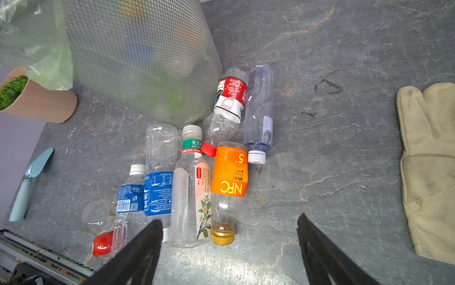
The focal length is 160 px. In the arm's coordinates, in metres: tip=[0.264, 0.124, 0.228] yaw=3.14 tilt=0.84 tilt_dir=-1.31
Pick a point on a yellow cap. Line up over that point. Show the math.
Yellow cap: at (223, 239)
Where the gripper would land: (261, 207)
Offset right in the image: about -0.060 m
Offset up in the image: about -0.043 m
Image right, in the arm's axes = (cos(yaw), sin(yaw)) = (cos(3.14), sin(3.14)) = (-1.000, 0.002)
Image up, in the arm's axes = (-sin(yaw), cos(yaw)) = (-0.002, -1.000)
Move = offset right * image right + offset up * image up = -0.060 * (-1.000, 0.002) + (-0.043) * (-0.002, -1.000) = (0.060, 0.043) m
Target = tip + move = (0.264, 0.124) + (0.060, 0.043) = (0.324, 0.167) m
Distance to move = sqrt(0.060^2 + 0.043^2) = 0.074 m
Already lined up (within 0.02 m)? 0.074 >= 0.02, so no
